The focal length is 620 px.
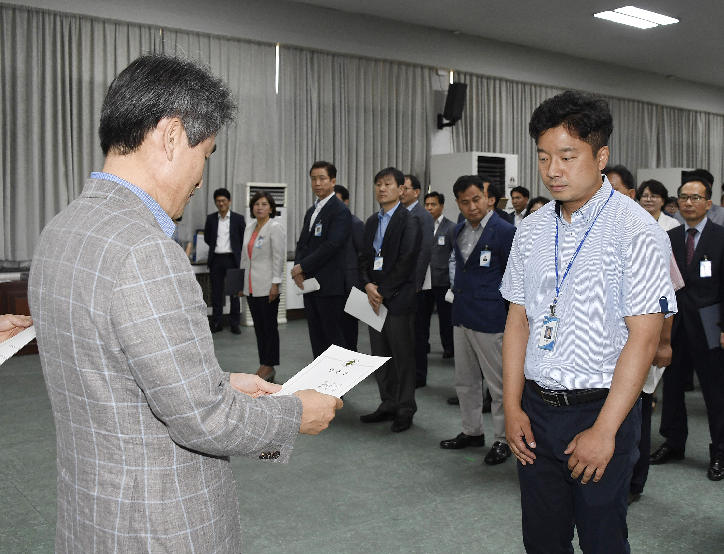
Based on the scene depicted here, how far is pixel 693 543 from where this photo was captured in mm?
2506

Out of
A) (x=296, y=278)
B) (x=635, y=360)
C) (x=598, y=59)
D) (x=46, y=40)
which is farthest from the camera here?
(x=598, y=59)

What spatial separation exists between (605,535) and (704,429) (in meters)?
3.03

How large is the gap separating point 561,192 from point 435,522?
172 cm

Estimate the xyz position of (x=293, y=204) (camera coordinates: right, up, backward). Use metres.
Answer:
(-0.92, 0.98, -8.30)

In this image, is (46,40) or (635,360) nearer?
(635,360)

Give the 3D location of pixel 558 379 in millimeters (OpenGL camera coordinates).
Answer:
(496, -258, -1556)

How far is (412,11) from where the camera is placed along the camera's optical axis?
324 inches

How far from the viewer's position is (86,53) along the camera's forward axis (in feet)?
22.3

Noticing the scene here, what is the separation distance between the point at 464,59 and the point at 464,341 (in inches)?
277

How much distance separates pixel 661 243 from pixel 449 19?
7.91 m

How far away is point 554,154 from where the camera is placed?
62.4 inches

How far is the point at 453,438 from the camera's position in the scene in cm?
380

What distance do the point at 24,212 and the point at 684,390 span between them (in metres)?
6.40

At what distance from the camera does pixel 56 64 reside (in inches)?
262

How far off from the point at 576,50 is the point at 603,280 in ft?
32.8

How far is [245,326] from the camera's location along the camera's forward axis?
7984 millimetres

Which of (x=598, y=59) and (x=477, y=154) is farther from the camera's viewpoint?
(x=598, y=59)

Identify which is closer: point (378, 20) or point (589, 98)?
point (589, 98)

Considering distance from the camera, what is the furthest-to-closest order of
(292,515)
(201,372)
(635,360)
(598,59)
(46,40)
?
(598,59) → (46,40) → (292,515) → (635,360) → (201,372)

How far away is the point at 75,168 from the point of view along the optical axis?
683cm

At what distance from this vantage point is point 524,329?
68.4 inches

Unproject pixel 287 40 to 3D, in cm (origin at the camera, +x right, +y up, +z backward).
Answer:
(-97, 305, -796)
